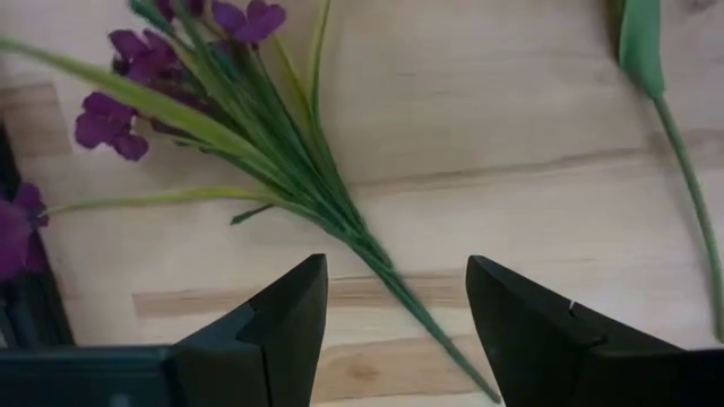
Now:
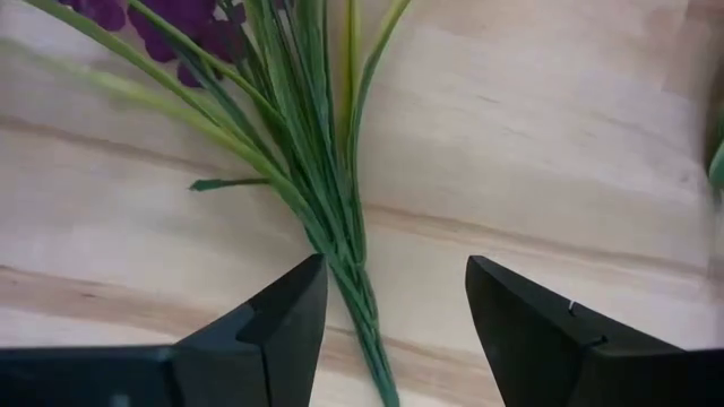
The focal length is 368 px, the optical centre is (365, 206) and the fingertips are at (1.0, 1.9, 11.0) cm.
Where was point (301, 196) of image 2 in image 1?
[304, 207]
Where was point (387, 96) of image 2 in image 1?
[335, 100]
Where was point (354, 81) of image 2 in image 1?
[308, 106]
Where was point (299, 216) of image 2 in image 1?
[311, 220]
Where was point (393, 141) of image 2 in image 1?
[354, 131]
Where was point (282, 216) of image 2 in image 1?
[302, 221]
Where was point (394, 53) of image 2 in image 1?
[329, 69]
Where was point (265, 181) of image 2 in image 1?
[278, 205]
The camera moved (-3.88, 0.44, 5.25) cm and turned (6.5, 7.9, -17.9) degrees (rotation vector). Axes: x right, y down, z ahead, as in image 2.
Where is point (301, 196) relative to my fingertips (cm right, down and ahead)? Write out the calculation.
Match in image 1: (304, 207)
Lens distortion: small
Without the rotation = (304, 207) rotated by (-6.5, -7.9, 17.9) degrees = (247, 221)
Disparity in x = 247 − 301 = -54 px
Pixels from centre = 247 − 365 = -118 px
Depth = (focal length × move right − pixels from centre × move ahead) / disparity = (368 × (-3.88) − (-118) × 5.25) / (-54) = (-1427.84 − (-619.5)) / (-54) = -808.34 / (-54) = 15.0 cm
Right of the camera = (x − centre x) × depth / focal length = (301 − 365) × 15.0 / 368 = -2.6 cm
Down from the camera = (y − centre y) × depth / focal length = (196 − 206) × 15.0 / 368 = -0.4 cm
From the fingertips = (right, down, depth) − fingertips = (-2.6, -0.4, 15.0) − (1.0, 1.9, 11.0) = (-3.6, -2.3, 4.0) cm
Between the fingers? no
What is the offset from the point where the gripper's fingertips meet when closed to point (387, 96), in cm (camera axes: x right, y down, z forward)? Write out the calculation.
Match in image 1: (335, 100)
Lens distortion: small
Without the rotation = (335, 100) rotated by (-6.5, -7.9, 17.9) degrees = (313, 130)
Disparity in x = 313 − 387 = -74 px
Pixels from centre = 313 − 365 = -52 px
Depth = (focal length × move right − pixels from centre × move ahead) / disparity = (368 × (-3.88) − (-52) × 5.25) / (-74) = (-1427.84 − (-273)) / (-74) = -1154.84 / (-74) = 15.6 cm
Right of the camera = (x − centre x) × depth / focal length = (387 − 365) × 15.6 / 368 = 0.9 cm
Down from the camera = (y − centre y) × depth / focal length = (96 − 206) × 15.6 / 368 = -4.7 cm
From the fingertips = (right, down, depth) − fingertips = (0.9, -4.7, 15.6) − (1.0, 1.9, 11.0) = (-0.1, -6.6, 4.6) cm
Between the fingers? no
